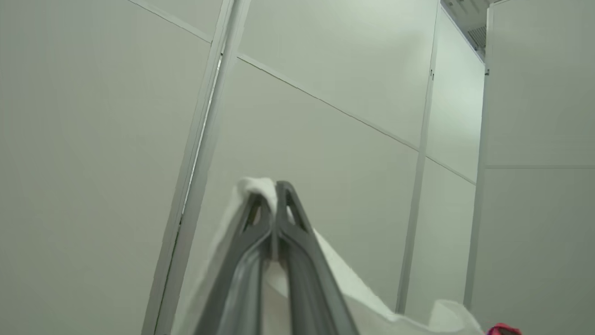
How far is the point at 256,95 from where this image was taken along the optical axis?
0.82 meters

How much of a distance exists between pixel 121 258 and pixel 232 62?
57.0cm

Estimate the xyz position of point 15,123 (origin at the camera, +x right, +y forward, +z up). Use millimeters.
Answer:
(-515, 452, 82)

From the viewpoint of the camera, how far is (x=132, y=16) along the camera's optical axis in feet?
1.93

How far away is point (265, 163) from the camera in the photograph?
843 millimetres

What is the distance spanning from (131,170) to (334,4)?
801mm

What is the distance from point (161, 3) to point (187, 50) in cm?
11.5

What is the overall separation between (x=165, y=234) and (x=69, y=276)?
20.3 centimetres

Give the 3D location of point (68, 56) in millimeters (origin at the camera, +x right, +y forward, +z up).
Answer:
(-456, 508, 222)

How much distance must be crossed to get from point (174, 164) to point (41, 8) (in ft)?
1.30

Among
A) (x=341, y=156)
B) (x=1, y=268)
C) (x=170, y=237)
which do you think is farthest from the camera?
(x=341, y=156)

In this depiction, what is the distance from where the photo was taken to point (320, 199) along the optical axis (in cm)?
87.3

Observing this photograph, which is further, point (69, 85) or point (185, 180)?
point (185, 180)

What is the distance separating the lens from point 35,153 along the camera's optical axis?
1.553 ft

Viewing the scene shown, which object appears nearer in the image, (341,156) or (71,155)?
(71,155)

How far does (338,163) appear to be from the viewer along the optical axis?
0.92 metres

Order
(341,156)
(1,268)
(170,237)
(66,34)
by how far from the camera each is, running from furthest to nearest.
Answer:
(341,156), (170,237), (66,34), (1,268)

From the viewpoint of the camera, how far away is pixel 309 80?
90.6 cm

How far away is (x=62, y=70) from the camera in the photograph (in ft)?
1.65

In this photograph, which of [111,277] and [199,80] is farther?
[199,80]

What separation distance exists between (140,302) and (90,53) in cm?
56.0

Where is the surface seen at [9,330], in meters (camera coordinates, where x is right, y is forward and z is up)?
(-0.530, 0.440, -0.302)

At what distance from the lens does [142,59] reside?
606 millimetres
